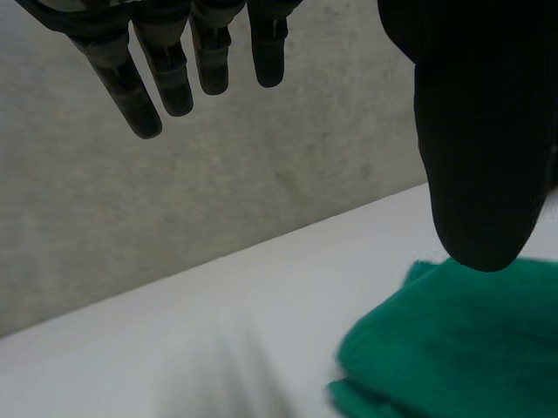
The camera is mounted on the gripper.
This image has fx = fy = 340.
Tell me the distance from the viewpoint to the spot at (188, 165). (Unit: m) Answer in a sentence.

It's roughly 0.634 m from the lens.

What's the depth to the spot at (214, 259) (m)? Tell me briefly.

Roughly 0.670 m.

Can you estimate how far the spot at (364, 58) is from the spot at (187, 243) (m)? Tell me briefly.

Straight line: 0.526 m.

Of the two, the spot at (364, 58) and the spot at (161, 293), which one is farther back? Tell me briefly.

The spot at (364, 58).

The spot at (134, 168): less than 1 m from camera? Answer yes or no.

yes

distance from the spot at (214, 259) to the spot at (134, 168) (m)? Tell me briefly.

Estimated: 0.224 m.

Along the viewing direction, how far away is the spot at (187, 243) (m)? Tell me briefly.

0.652 m.

